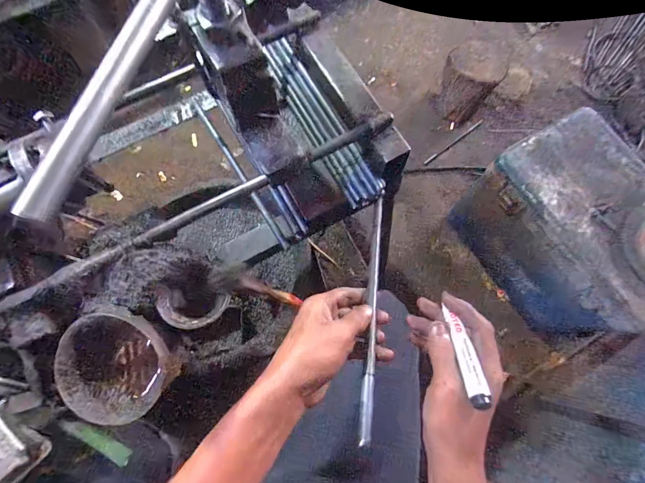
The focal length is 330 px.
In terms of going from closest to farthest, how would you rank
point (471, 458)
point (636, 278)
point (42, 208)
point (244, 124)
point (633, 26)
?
point (42, 208)
point (471, 458)
point (244, 124)
point (636, 278)
point (633, 26)

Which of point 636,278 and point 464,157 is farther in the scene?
point 464,157

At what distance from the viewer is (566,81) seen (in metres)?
1.34

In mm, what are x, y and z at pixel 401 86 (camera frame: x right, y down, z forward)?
(309, -609, 1306)

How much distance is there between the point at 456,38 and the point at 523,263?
113.2 cm

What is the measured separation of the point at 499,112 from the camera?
1294 millimetres

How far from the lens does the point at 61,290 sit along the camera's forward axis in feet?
1.25

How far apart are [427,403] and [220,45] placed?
39.2cm

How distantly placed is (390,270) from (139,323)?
0.92 metres

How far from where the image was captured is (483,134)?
124.8cm

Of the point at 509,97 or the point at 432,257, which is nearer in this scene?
the point at 432,257

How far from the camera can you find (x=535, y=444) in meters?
0.72

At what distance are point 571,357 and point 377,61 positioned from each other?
1229 millimetres

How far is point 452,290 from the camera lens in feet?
3.57

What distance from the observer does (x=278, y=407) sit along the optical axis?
276 mm

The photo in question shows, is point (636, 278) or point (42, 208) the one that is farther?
point (636, 278)

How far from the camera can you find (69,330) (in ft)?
1.25

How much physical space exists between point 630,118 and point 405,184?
918 millimetres

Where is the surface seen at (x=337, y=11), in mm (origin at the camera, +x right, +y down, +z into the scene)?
(64, -994, 1434)

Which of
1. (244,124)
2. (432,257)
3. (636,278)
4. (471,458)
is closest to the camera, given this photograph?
(471,458)

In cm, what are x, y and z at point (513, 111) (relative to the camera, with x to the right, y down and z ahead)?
(75.5, -51.5, 131.8)

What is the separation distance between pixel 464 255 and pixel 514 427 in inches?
18.85

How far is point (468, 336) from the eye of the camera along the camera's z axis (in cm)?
30.8
